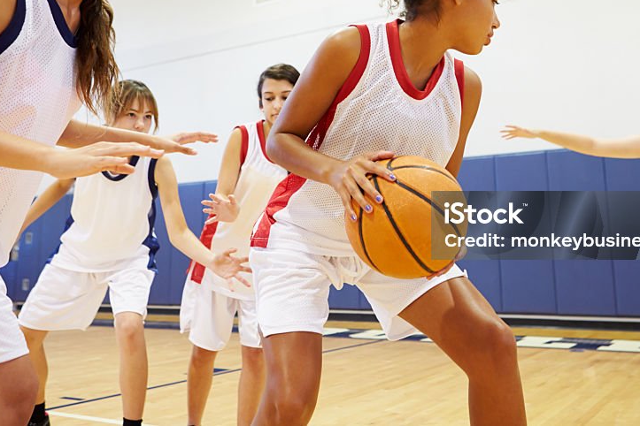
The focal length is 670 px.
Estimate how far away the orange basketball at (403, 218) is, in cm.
145.1
